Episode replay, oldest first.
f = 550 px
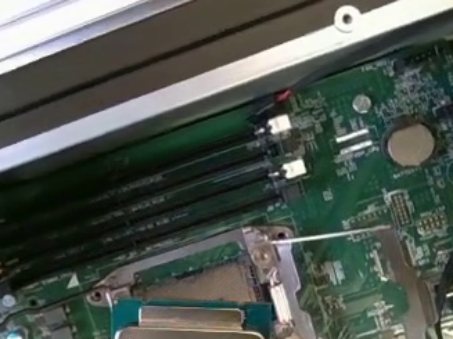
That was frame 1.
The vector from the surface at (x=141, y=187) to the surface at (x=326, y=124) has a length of 90 millimeters.
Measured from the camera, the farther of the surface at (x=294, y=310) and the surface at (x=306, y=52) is the surface at (x=294, y=310).
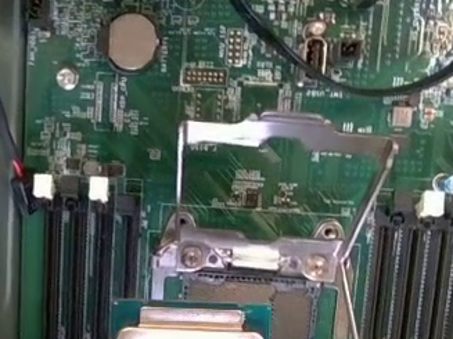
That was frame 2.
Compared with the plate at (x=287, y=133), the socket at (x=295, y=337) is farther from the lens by 48 millimeters.
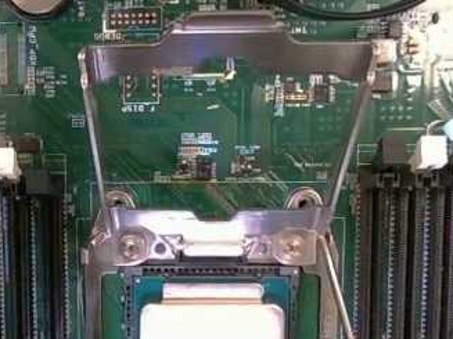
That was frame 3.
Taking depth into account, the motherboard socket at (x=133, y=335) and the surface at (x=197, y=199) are 45 millimeters apart.
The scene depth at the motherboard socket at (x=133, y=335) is 157 millimeters.
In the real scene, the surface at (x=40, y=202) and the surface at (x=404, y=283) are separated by 110 millimeters, point to point.
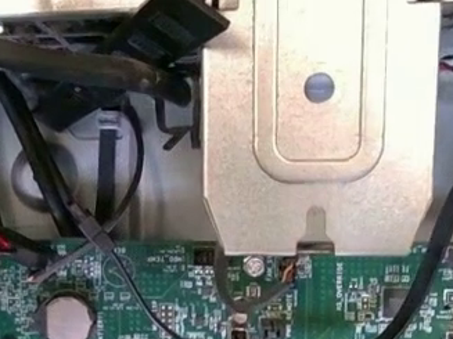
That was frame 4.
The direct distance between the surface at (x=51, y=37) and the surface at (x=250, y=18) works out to 53 millimeters.
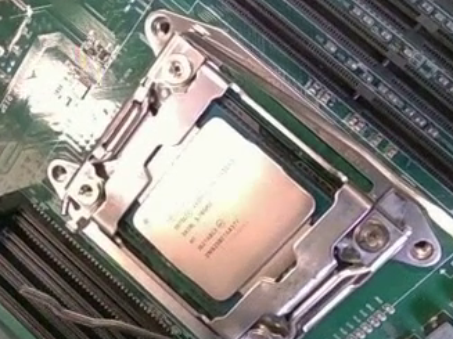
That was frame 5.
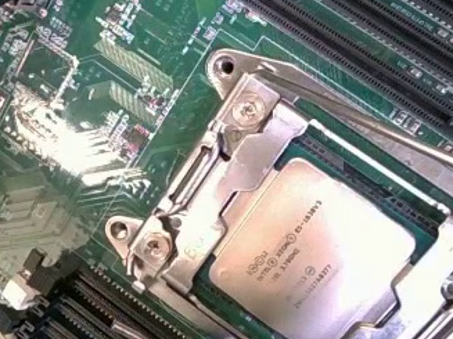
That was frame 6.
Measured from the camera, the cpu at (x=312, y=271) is 145 millimeters away.
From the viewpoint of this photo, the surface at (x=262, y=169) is 145 millimeters away.
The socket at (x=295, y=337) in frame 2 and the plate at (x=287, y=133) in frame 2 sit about 89 millimeters from each other.
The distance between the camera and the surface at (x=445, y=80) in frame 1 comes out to 265 millimeters.
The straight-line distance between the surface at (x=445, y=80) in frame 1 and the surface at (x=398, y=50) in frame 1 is 26 millimeters.
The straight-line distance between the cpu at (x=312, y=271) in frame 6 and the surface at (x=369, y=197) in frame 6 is 24 millimeters.
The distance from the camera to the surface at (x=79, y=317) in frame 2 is 204 millimeters.
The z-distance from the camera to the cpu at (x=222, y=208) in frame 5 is 155 millimeters.
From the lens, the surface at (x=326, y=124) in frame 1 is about 263 millimeters away.
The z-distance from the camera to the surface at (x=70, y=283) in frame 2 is 204 millimeters.
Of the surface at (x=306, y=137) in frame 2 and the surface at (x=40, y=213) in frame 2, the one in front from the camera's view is the surface at (x=306, y=137) in frame 2.
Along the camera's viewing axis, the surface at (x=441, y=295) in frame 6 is 141 millimeters out.
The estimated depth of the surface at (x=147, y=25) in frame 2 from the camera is 202 millimeters.
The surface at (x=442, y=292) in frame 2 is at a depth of 209 millimeters.
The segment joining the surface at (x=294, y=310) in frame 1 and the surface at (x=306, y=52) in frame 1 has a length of 165 millimeters.
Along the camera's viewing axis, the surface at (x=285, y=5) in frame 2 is 208 millimeters out.
